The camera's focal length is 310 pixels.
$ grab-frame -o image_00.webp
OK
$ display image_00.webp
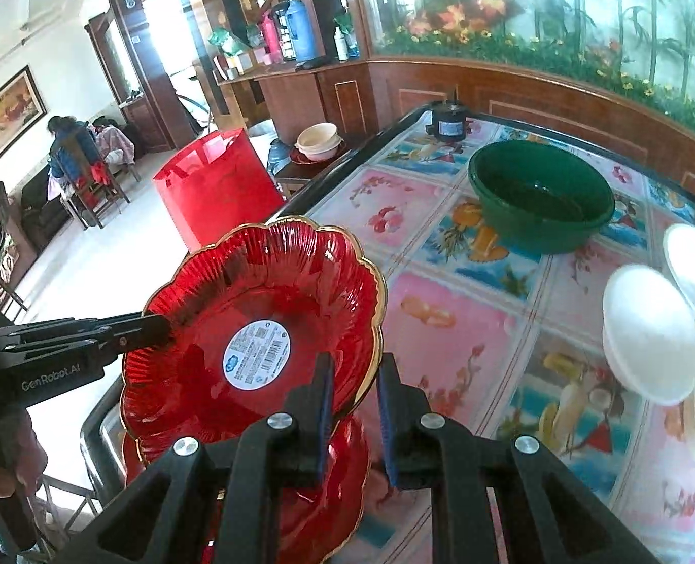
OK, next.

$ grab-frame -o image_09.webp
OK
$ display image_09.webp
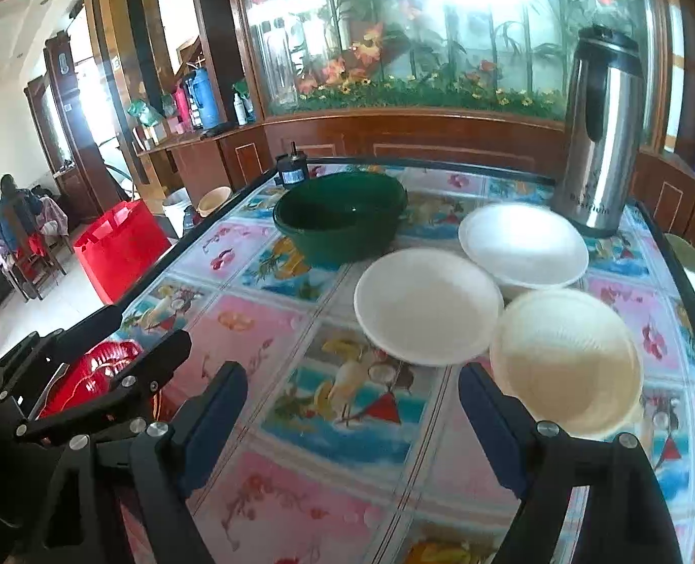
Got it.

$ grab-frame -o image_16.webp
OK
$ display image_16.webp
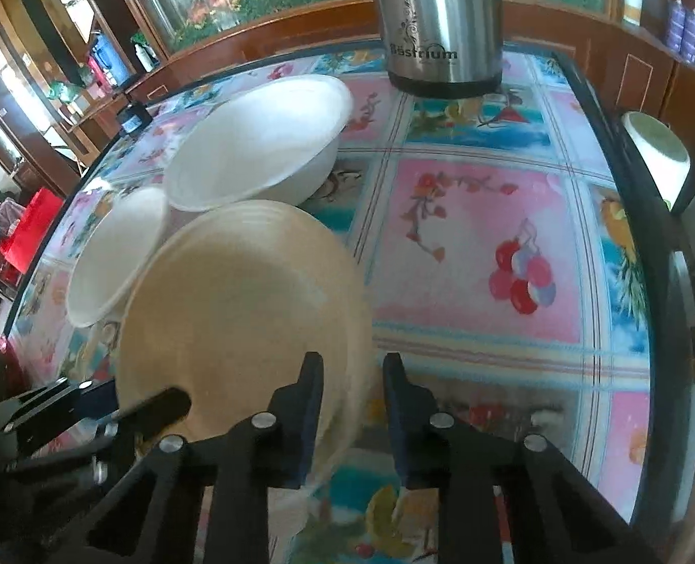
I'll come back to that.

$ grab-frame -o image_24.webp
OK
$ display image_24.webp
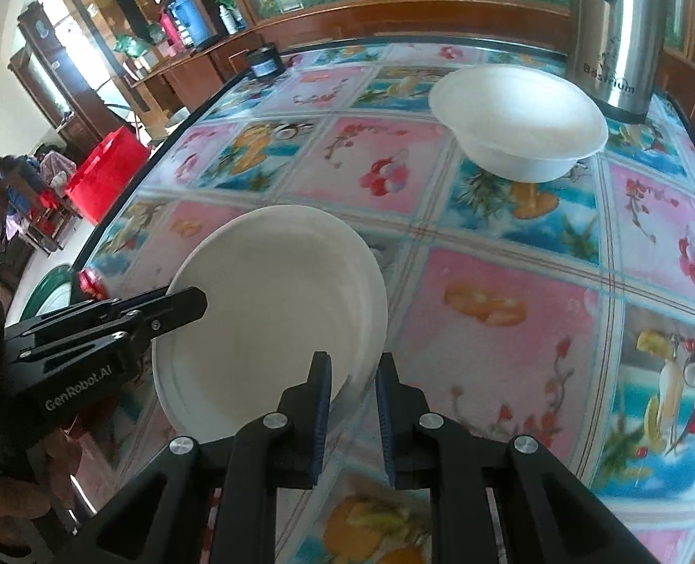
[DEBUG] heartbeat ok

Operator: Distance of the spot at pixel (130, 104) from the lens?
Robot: 64.5 inches
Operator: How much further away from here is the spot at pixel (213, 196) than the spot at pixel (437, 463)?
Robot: 9.5 inches
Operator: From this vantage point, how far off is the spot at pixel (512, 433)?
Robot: 5.5 inches
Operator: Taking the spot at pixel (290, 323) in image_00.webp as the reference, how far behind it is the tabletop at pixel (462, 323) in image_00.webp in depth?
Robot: 3.5 inches
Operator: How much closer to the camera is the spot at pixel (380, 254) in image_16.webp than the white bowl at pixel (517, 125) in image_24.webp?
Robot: 2.4 inches
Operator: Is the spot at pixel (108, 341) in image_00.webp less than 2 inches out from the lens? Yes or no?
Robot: no
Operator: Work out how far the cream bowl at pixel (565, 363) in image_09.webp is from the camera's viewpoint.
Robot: 9.2 inches
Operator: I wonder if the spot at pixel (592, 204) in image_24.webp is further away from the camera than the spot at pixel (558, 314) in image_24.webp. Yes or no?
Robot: yes
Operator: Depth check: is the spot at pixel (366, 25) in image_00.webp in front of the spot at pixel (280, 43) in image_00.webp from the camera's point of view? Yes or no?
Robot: yes
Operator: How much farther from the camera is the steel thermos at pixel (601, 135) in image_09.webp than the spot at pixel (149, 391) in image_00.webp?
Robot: 4.4 inches
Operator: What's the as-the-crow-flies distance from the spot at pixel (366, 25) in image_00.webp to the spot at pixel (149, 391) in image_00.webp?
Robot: 57.9 inches
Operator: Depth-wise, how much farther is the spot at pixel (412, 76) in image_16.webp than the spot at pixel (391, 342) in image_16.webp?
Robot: 3.5 inches
